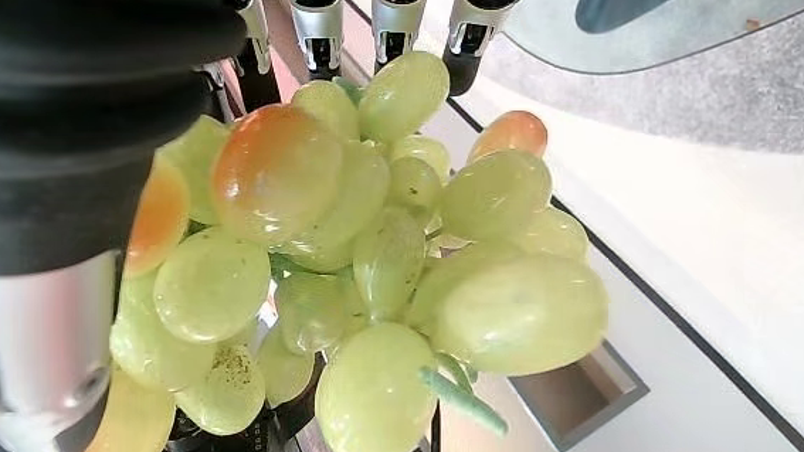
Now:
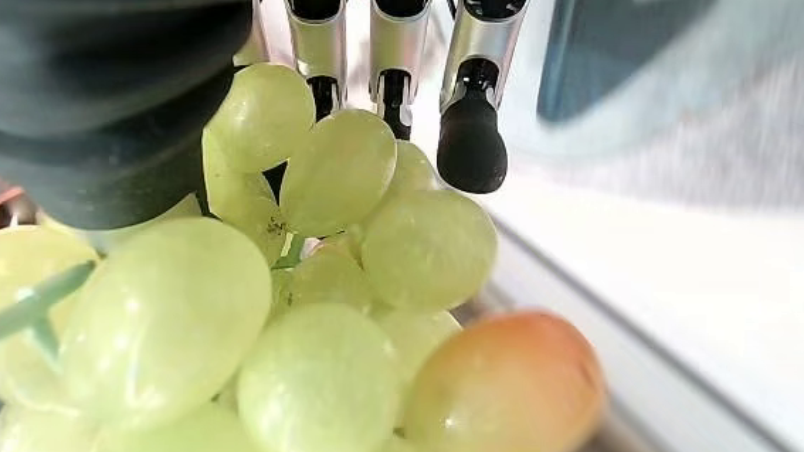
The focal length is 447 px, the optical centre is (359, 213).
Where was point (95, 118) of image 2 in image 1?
on the gripper
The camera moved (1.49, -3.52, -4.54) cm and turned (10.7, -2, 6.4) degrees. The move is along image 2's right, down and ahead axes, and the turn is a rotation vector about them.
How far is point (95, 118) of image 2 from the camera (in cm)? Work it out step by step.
Same point in image 1: it moves with the camera, so can't triangulate
Depth ≈ 4.9 cm
